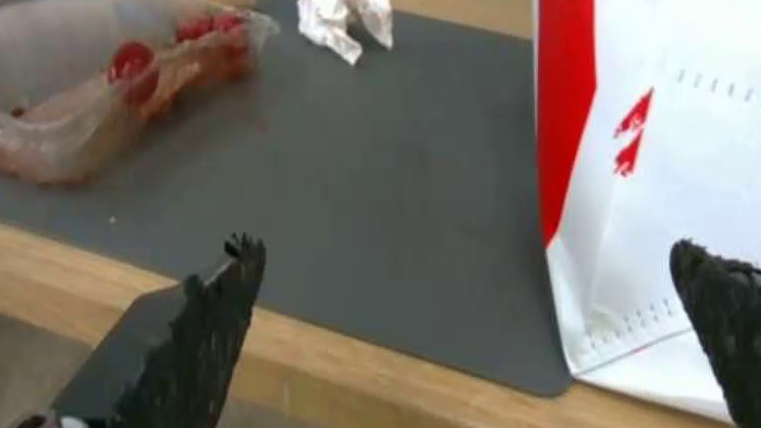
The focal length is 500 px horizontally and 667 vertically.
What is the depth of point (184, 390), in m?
0.088
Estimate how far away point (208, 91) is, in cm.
34.5
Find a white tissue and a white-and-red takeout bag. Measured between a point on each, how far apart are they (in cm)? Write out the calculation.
White tissue: at (327, 10), depth ≈ 40.4 cm
White-and-red takeout bag: at (728, 31), depth ≈ 15.1 cm
Gap in the image plane ≈ 20.3 cm
Depth gap = 40.4 − 15.1 = 25.3 cm
Distance = √(gap in the image plane² + depth gap²) = √(20.3² + 25.3²) = 32.4 cm
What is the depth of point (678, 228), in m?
0.176
